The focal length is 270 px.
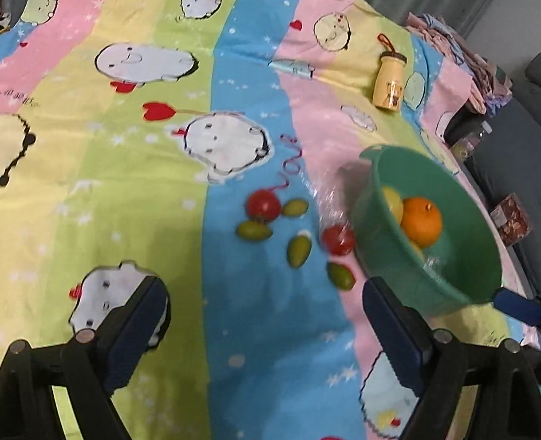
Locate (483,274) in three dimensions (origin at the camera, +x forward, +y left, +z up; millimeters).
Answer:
(252, -258, -70)

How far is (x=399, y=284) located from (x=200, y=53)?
463mm

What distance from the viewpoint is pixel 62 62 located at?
0.261 m

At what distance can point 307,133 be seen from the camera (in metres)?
0.363

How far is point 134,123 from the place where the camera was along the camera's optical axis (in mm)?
255

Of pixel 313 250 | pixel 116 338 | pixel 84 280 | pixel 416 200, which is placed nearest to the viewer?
pixel 116 338

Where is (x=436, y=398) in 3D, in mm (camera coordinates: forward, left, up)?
(46, -40, -43)

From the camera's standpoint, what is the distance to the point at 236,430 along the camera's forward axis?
0.451ft

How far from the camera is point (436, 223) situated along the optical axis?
276 millimetres

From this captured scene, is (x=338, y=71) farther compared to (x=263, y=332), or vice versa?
(x=338, y=71)

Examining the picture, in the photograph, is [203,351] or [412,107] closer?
[203,351]

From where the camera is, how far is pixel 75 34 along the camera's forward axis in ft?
0.995

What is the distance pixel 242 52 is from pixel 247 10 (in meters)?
0.089

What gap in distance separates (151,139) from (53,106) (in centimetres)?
14.1

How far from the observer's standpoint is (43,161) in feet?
0.608

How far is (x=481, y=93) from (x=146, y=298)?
36.55 inches

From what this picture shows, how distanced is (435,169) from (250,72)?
332mm

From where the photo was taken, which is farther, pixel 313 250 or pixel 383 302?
pixel 313 250

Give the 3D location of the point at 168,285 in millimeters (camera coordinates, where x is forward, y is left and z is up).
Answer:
(184, 74, -48)

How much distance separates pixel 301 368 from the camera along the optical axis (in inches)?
6.99

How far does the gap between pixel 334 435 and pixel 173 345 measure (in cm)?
13.5

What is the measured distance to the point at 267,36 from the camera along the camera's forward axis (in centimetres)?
44.8

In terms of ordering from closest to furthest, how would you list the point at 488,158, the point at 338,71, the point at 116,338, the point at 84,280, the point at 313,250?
the point at 116,338
the point at 84,280
the point at 313,250
the point at 338,71
the point at 488,158
